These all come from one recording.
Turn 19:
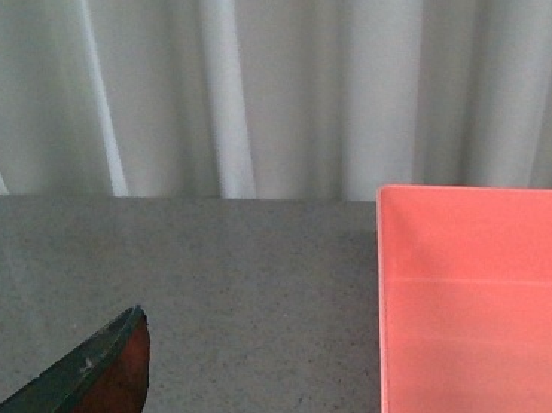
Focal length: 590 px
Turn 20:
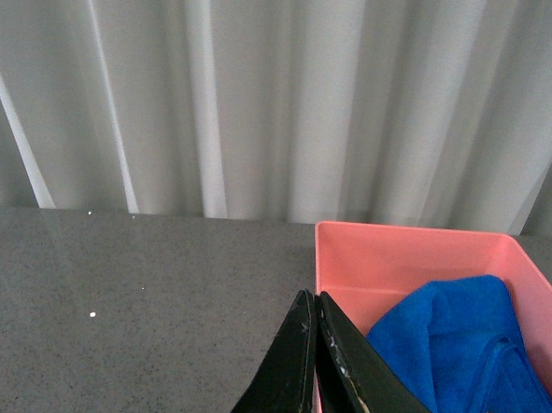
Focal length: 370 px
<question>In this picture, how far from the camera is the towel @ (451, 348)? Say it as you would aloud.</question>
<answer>three hundred seventy-two millimetres</answer>
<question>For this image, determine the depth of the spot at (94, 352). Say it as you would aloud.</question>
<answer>four hundred nineteen millimetres</answer>
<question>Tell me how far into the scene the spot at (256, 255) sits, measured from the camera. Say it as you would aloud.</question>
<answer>five hundred eighty-seven millimetres</answer>
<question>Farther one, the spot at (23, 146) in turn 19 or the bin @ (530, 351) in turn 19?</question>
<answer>the spot at (23, 146) in turn 19</answer>
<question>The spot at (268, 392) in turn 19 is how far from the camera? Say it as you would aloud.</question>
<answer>four hundred eighty millimetres</answer>
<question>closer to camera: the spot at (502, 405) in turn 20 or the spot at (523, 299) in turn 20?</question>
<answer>the spot at (502, 405) in turn 20</answer>
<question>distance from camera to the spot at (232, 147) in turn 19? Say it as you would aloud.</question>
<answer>seven hundred twenty-six millimetres</answer>
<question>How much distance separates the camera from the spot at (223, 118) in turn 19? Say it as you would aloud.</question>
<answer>seven hundred seven millimetres</answer>
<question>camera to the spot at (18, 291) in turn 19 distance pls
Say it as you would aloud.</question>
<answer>six hundred fifteen millimetres</answer>
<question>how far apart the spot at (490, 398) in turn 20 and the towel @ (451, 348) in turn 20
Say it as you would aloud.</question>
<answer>fifty-four millimetres</answer>
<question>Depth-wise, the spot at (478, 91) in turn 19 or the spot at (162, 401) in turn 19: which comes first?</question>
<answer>the spot at (162, 401) in turn 19</answer>
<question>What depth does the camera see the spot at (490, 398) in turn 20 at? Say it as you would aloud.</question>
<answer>three hundred fifty millimetres</answer>
